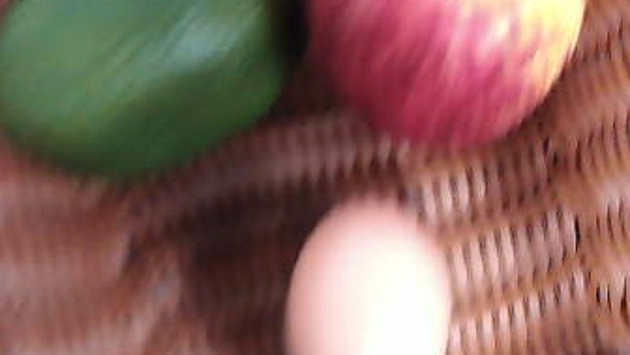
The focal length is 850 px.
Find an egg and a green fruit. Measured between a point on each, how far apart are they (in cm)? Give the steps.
Egg: at (368, 295), depth ≈ 21.1 cm
Green fruit: at (147, 49), depth ≈ 20.0 cm
Gap in the image plane ≈ 7.7 cm
Depth gap = 21.1 - 20.0 = 1.1 cm
Total distance = sqrt(gap in the image plane^2 + depth gap^2) = sqrt(7.7^2 + 1.1^2) = 7.8 cm
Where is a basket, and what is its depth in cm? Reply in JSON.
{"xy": [105, 314], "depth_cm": 23.2}
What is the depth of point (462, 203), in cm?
25.7
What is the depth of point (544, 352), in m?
0.256
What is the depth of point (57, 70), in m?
0.197
